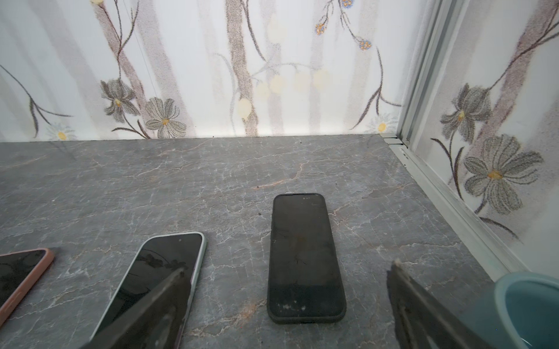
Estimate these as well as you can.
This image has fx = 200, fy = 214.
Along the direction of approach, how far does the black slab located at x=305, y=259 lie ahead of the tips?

8.9 centimetres.

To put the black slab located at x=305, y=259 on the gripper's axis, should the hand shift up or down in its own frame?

The gripper should go down.

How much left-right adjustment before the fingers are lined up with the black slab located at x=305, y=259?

That's 2.2 centimetres right.

